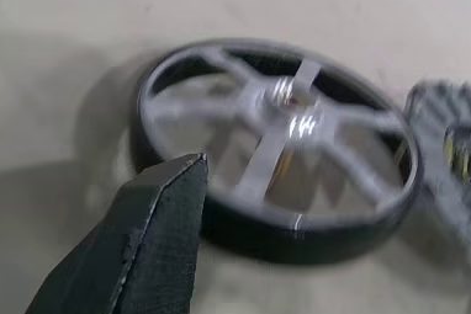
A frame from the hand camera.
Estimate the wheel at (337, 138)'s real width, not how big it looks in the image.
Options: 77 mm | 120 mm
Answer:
77 mm
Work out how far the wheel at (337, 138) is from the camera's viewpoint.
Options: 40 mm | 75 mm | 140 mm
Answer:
140 mm
